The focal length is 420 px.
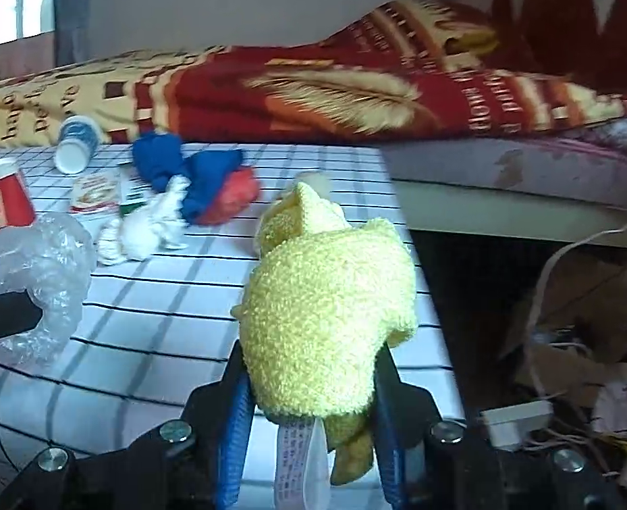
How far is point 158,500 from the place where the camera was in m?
0.058

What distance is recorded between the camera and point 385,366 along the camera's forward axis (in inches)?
3.88

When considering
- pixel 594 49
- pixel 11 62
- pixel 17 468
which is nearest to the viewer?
pixel 17 468

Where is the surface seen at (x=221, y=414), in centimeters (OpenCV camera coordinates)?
(-2.0, 3.5, 8.4)

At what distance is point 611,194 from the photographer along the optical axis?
0.708m

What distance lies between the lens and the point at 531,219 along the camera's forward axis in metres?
0.754

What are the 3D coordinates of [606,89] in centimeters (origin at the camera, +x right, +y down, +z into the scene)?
(63.9, -35.4, 68.2)

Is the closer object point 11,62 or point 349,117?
point 349,117

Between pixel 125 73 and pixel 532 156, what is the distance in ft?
2.618

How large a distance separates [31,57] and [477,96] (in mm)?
2824

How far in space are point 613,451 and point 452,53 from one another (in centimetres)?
126.3

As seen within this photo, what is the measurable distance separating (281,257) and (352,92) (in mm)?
622

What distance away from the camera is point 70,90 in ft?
2.147

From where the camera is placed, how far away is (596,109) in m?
0.643

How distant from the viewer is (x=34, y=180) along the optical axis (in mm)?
496

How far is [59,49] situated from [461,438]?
2.468 meters

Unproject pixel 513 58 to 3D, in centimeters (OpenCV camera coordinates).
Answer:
(70.5, -68.4, 121.5)

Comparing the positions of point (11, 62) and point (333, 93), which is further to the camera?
point (11, 62)

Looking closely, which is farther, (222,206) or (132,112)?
(132,112)

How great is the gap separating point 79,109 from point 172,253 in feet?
1.696

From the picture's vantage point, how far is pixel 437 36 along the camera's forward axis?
49.84 inches

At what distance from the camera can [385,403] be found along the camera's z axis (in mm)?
87

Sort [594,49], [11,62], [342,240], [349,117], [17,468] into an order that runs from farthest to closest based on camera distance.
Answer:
[11,62], [594,49], [349,117], [17,468], [342,240]
